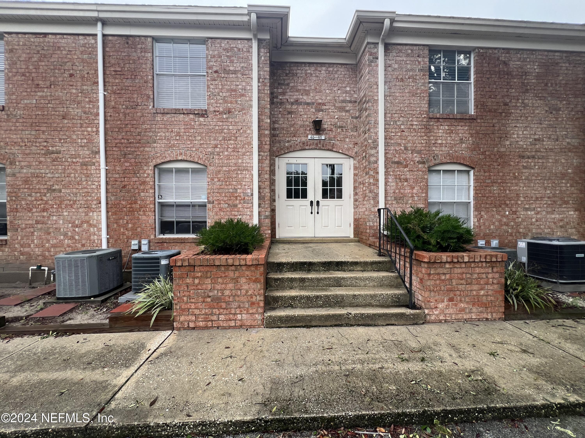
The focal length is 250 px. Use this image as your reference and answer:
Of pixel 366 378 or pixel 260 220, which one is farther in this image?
pixel 260 220

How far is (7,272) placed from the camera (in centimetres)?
513

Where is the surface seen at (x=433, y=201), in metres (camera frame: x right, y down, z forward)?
(3.33, -0.41, 5.88)

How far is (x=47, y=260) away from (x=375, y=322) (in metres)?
6.53

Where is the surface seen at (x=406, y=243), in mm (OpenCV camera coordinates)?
(1907, 411, 4141)

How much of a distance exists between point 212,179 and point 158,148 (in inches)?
51.8

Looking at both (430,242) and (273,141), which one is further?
(273,141)

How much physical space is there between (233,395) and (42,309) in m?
3.81

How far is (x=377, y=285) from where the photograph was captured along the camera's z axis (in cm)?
382

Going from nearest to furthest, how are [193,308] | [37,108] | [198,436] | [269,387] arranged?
[198,436] < [269,387] < [193,308] < [37,108]

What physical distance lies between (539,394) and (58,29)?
30.5ft

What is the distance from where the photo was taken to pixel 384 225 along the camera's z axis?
479cm

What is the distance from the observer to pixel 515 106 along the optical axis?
585 centimetres

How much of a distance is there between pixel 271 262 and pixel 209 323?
129cm

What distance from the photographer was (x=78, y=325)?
10.6ft

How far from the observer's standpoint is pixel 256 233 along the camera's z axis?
416cm

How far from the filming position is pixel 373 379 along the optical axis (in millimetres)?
2213

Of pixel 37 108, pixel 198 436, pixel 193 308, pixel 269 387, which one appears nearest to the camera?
pixel 198 436

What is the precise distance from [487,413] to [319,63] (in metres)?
6.77

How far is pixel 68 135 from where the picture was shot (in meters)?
5.22

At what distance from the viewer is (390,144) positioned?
5.63 meters

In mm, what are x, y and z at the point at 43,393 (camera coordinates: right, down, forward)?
(-2075, 1460, 2072)

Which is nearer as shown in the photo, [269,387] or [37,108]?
[269,387]
